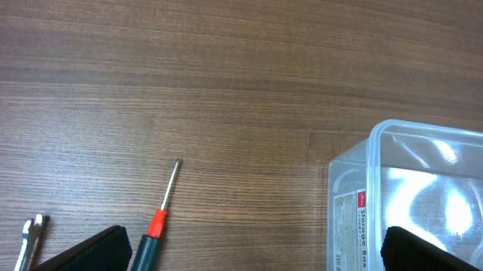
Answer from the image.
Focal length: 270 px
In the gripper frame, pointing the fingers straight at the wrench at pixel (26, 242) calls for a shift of 7 inches to the left and 4 inches down.
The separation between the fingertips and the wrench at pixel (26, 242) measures 9 inches.
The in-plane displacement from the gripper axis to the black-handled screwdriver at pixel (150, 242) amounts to 4 inches to the left and 4 inches down.
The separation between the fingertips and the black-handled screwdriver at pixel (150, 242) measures 6 inches.
